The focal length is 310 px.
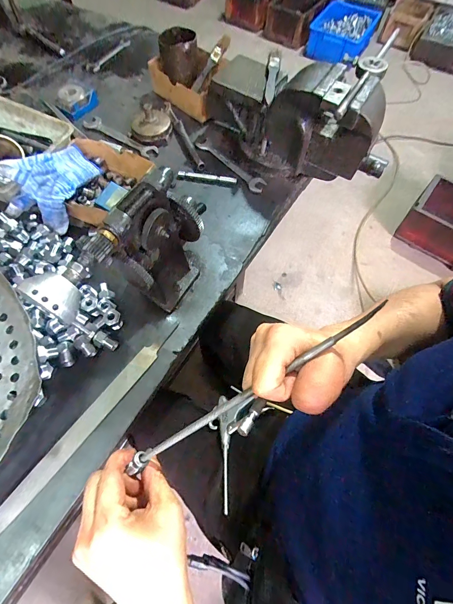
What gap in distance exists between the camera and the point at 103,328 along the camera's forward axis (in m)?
0.42

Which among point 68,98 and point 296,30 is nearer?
point 68,98

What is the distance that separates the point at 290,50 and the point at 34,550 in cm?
228.7

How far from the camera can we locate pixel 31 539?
335mm

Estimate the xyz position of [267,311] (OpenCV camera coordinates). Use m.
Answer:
(0.154, 0.037, 1.160)

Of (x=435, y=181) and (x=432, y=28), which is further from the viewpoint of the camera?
(x=432, y=28)

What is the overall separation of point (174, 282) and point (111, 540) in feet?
1.05

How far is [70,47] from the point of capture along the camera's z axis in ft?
2.52

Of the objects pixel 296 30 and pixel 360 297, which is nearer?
pixel 360 297

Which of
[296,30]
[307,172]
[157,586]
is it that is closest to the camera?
[157,586]

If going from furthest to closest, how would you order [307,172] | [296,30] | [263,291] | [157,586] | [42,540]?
1. [296,30]
2. [263,291]
3. [307,172]
4. [42,540]
5. [157,586]

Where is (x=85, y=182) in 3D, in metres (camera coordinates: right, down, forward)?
(-0.233, -0.198, 0.514)

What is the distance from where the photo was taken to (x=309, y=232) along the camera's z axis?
128.0 centimetres

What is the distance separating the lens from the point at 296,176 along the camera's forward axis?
1.944 feet

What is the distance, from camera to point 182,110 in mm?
647

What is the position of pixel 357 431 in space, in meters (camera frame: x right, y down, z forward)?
(0.119, 0.118, 0.282)

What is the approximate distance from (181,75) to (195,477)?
0.76 m

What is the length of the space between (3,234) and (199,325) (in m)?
0.32

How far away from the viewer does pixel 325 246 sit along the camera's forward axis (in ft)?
4.17

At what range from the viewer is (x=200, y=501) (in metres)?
0.48

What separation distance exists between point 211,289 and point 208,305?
0.095ft

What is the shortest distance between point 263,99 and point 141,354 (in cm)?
44.4

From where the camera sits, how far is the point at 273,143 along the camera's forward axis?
561 mm
